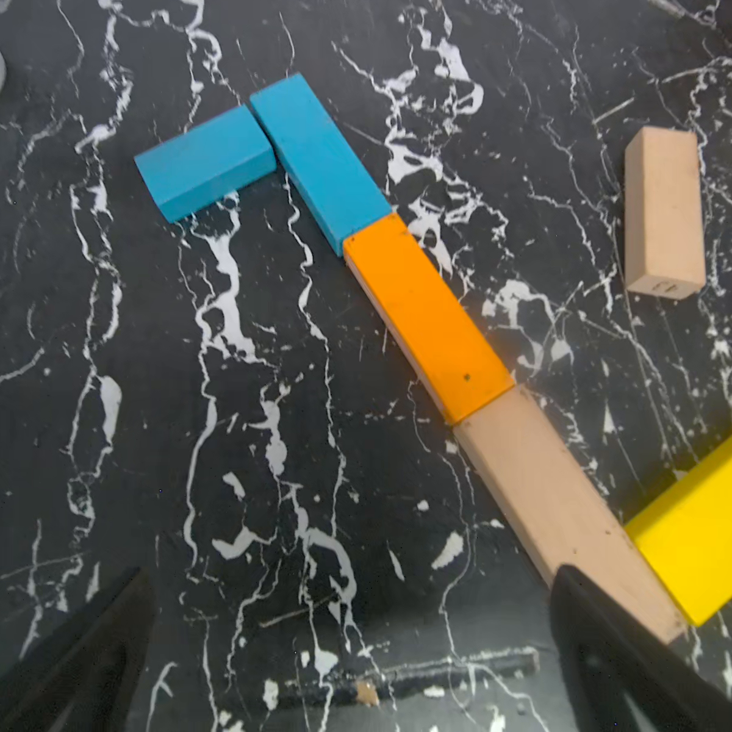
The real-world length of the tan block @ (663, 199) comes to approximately 0.076m.
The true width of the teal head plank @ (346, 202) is 0.031m.
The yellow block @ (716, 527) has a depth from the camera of 0.140m.
